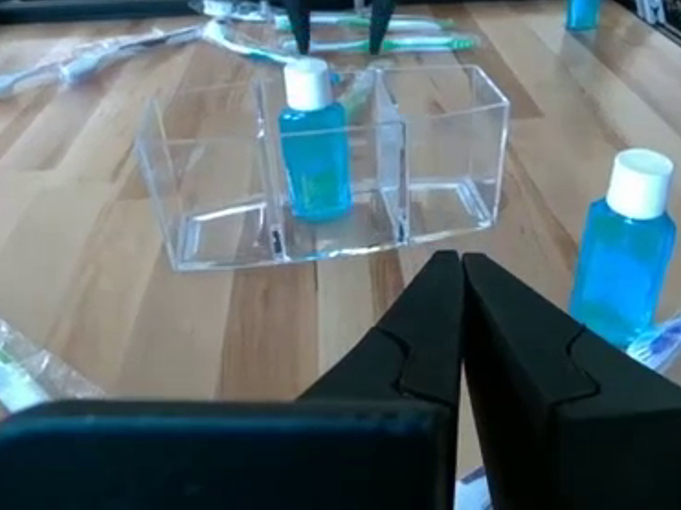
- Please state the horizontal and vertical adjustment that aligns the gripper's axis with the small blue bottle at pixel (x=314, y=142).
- Left 0.060 metres, down 0.036 metres.
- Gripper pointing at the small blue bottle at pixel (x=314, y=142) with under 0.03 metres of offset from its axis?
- No.
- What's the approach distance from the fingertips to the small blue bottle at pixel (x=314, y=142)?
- 0.226 metres.
